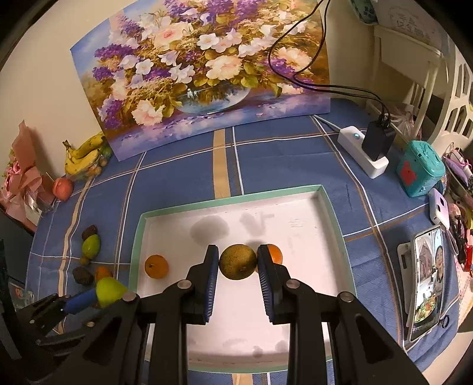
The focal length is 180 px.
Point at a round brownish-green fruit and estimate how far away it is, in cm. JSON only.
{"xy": [238, 261], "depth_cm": 10.5}
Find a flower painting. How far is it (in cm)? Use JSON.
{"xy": [213, 74], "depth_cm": 30.5}
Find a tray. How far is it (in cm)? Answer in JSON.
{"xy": [332, 217], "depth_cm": 21.5}
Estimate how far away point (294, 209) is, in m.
0.257
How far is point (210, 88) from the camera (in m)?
0.327
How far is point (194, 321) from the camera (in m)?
0.062
